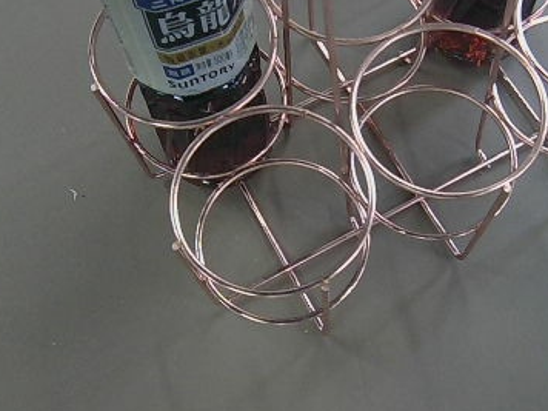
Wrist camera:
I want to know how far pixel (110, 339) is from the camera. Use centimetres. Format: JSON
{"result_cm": 40.3}

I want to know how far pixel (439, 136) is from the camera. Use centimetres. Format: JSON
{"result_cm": 43.0}

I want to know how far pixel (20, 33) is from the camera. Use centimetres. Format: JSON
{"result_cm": 47.9}

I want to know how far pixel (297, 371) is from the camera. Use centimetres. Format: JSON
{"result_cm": 38.8}

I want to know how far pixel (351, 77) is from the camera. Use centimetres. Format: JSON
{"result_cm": 45.1}

